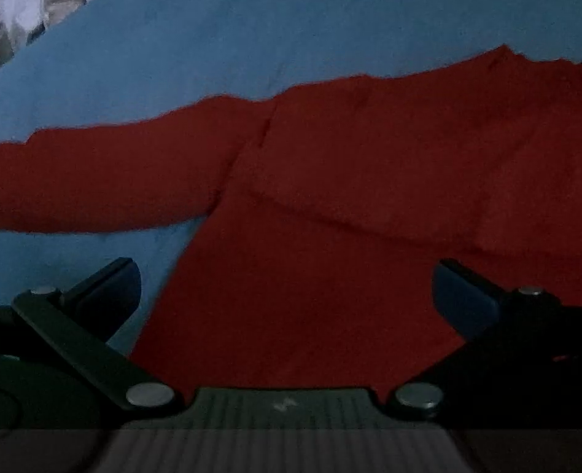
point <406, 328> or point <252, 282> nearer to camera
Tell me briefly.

Point <406, 328>, it seems.

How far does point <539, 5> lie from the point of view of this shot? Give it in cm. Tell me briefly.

Around 48.3cm.

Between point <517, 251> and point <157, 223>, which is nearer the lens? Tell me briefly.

Point <517, 251>, I think.

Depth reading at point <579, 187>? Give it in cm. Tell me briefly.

I'd say 25.7cm.

